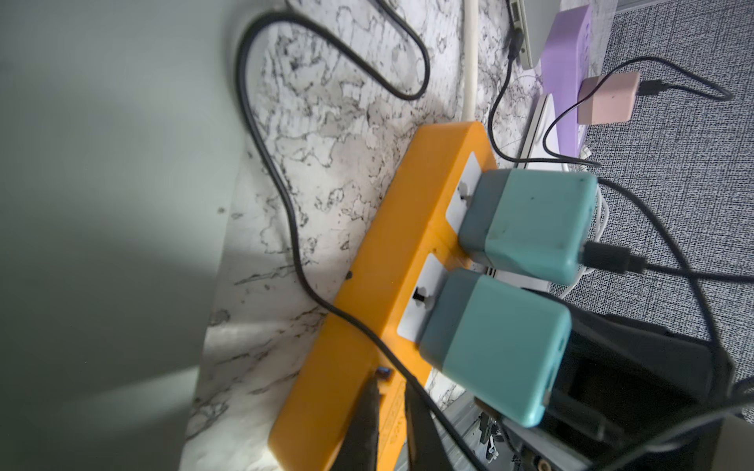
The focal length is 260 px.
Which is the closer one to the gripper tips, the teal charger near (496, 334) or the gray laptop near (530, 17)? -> Between the gray laptop near (530, 17) and the teal charger near (496, 334), the end-of-arm tool is nearest to the teal charger.
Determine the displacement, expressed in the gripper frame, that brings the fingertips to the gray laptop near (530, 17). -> In the end effector's own frame, reaching the gray laptop near (530, 17) takes a move of 103 mm right, 136 mm up and 171 mm forward.
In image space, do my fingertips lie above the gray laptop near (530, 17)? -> No.
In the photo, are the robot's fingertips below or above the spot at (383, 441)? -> In the photo, the robot's fingertips are above the spot at (383, 441).
